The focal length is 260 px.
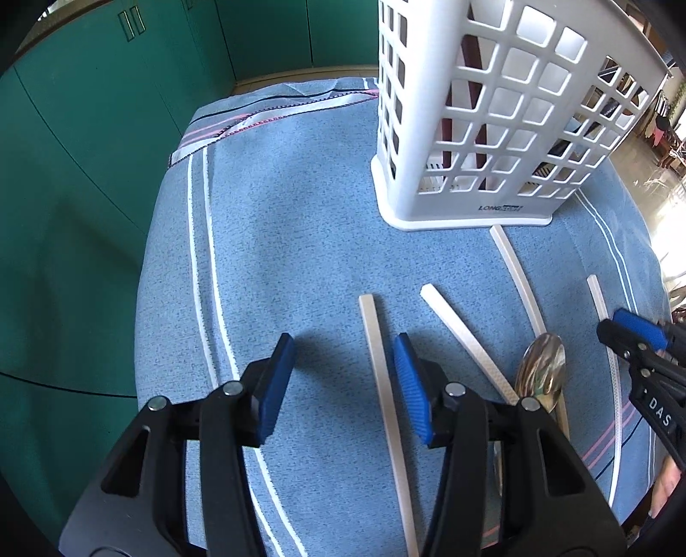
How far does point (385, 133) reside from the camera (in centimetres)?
12.4

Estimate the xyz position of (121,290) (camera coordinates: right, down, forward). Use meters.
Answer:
(-0.458, 0.037, 0.400)

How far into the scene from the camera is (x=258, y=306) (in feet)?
0.447

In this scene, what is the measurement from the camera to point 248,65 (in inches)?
39.45

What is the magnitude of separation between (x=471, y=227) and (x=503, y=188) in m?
0.037

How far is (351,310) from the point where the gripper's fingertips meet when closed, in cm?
1.7

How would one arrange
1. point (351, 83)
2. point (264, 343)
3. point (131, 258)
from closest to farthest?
point (264, 343), point (351, 83), point (131, 258)

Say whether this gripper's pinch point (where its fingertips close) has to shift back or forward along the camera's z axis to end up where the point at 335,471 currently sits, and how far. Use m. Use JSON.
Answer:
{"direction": "back", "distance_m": 0.029}

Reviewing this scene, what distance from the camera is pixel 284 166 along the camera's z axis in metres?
0.169

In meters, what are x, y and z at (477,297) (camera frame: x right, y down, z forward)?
(0.077, 0.014, 0.136)

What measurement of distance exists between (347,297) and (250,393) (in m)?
0.075

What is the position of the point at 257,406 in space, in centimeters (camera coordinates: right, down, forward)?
(-2.7, 4.2, 7.2)

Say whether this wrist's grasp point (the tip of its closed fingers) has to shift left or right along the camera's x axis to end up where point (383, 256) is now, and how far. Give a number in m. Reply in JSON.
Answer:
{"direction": "right", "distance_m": 0.023}

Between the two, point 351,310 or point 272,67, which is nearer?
point 351,310

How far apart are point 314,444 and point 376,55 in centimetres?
158.8

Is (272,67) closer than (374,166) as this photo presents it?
No

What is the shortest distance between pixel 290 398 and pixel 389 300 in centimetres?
7.1

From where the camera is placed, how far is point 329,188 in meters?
0.164

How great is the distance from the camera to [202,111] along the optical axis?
0.695 feet

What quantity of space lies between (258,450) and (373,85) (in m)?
0.312

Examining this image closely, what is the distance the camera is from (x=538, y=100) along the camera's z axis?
0.210ft

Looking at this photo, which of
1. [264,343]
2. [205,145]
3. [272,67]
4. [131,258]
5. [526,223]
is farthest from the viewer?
[272,67]

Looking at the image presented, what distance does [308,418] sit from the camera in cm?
11.4

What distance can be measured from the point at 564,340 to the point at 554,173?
104mm

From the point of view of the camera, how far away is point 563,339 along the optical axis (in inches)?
4.82

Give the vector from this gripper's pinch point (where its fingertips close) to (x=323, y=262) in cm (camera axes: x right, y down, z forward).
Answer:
(-1.0, -4.0, 1.5)

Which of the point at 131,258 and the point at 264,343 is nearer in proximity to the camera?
the point at 264,343
